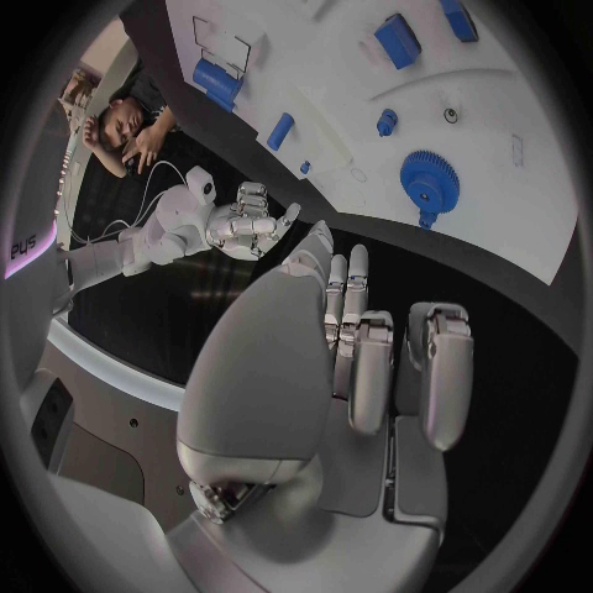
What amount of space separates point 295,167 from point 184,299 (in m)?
1.279

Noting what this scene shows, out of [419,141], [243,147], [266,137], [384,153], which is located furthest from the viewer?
[243,147]

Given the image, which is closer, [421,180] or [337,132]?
[421,180]

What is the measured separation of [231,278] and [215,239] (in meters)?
1.064

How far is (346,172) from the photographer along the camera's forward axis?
0.709 feet

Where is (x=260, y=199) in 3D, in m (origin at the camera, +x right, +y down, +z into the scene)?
(-0.066, -0.135, 0.266)

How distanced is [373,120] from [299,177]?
19.8 cm

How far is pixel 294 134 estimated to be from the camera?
0.176 metres

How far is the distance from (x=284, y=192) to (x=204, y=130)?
30.7cm

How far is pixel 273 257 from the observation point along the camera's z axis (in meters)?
1.295

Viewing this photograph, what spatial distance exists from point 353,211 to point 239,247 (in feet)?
0.794

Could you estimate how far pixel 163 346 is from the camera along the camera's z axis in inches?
45.80

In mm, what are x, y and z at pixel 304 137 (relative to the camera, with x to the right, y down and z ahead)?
(8, -161, 174)

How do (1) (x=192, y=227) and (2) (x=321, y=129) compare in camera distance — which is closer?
(2) (x=321, y=129)

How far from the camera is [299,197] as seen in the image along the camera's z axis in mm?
475

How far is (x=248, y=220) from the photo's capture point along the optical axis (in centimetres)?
24.5

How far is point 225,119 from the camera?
252mm

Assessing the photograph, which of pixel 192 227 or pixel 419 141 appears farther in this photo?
pixel 192 227

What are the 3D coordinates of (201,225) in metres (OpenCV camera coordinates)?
(-0.172, -0.101, 0.258)

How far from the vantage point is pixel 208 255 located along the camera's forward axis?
1104 mm

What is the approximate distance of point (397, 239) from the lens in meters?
0.292

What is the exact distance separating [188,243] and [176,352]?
4.595 feet

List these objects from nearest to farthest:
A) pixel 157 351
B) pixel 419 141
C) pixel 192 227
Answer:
pixel 419 141 → pixel 192 227 → pixel 157 351
